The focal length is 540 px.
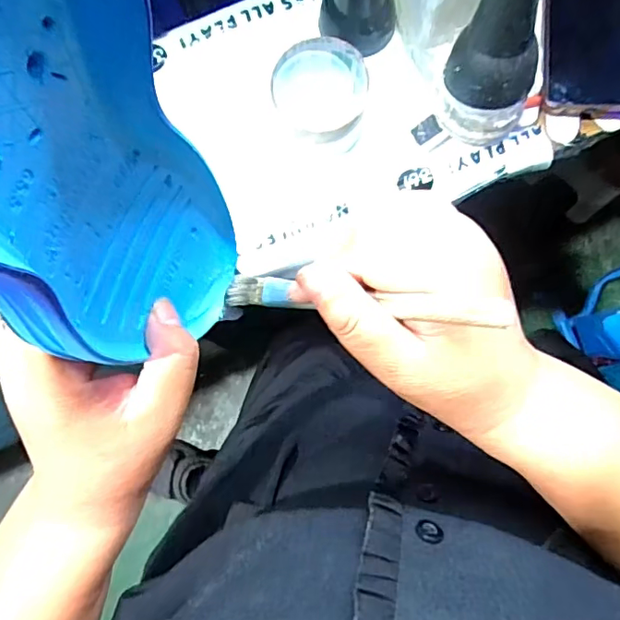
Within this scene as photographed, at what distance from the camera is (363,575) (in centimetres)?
21.1

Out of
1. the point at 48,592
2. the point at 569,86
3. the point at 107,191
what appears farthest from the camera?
the point at 569,86

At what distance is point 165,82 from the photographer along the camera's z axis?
1.621 ft

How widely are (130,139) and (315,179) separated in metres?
0.312

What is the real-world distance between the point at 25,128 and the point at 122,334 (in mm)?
109

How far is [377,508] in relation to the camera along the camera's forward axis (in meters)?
0.242

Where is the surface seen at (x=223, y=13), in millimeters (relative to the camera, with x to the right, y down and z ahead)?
(-81, -278, 502)

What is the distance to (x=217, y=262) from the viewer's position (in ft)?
0.942

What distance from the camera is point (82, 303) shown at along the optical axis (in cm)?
19.3

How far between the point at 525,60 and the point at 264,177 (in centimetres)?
22.9

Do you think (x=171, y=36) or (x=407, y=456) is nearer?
(x=407, y=456)

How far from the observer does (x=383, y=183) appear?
1.578 feet

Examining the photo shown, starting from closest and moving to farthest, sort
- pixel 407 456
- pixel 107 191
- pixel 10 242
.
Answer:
pixel 10 242, pixel 107 191, pixel 407 456

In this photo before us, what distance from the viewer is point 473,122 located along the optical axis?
1.487 ft

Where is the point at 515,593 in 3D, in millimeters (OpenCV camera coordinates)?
(83, 115, 218)

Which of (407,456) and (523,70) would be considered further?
(523,70)

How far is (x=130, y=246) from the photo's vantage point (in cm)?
21.7

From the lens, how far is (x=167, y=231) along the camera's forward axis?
0.241m

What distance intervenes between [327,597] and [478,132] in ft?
1.289

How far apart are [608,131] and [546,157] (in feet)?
0.200

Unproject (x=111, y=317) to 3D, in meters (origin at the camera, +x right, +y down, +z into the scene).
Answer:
(-0.080, 0.003, 0.215)

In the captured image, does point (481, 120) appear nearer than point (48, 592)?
No

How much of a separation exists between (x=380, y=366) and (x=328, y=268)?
0.154 feet
